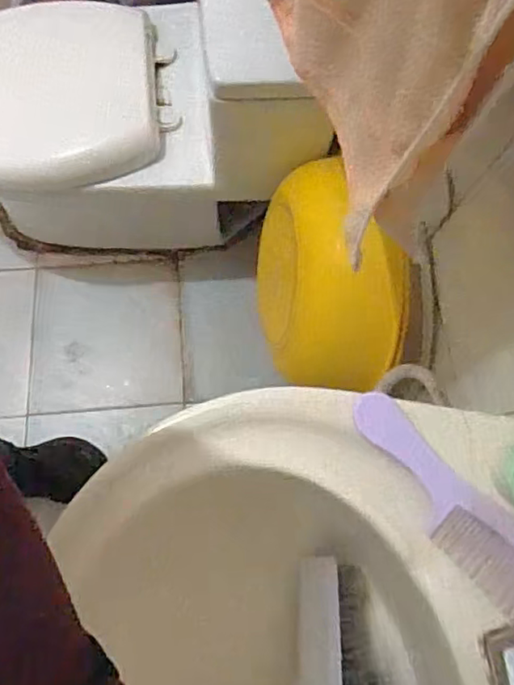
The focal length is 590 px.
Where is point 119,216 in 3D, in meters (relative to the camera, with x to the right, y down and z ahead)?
(-0.307, -0.284, 1.273)

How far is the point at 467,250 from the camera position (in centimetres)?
64.9

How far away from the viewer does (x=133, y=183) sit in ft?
2.950

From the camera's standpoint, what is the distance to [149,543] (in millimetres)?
574

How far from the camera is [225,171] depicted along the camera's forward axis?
0.919 meters

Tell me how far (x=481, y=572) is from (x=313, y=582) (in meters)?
0.151

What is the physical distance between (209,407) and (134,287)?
85.1 centimetres

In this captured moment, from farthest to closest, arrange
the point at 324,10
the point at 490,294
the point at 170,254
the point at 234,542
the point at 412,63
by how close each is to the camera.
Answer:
the point at 170,254
the point at 490,294
the point at 234,542
the point at 324,10
the point at 412,63

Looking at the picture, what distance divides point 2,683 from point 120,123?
2.578 feet

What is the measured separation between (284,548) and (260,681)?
9.6cm

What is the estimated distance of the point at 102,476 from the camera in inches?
18.49

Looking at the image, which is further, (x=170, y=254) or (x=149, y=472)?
(x=170, y=254)

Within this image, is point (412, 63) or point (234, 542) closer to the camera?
point (412, 63)

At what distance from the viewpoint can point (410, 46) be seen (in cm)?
31.8

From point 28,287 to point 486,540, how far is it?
1.062 meters

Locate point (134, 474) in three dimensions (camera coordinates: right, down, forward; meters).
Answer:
(-0.093, 0.095, 0.474)

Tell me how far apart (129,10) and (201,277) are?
1.823ft

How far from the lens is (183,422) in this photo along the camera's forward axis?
1.548 feet

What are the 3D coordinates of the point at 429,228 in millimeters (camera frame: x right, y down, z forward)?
(187, -127, 627)

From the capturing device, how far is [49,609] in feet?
1.113

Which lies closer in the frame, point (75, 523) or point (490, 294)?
point (75, 523)

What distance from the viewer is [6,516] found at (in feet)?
1.040

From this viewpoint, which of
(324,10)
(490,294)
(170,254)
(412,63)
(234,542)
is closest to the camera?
(412,63)
